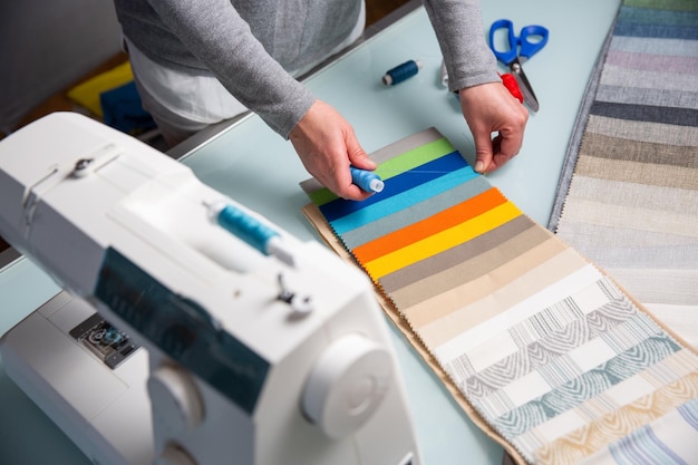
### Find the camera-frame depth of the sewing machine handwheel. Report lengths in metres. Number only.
0.851

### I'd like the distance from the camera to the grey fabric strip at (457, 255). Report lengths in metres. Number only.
1.159

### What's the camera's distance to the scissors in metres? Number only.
1.397

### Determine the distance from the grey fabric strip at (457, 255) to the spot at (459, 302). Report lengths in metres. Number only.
0.064

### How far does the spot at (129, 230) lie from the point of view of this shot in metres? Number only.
0.913

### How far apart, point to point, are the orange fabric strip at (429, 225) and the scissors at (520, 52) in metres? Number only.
0.331

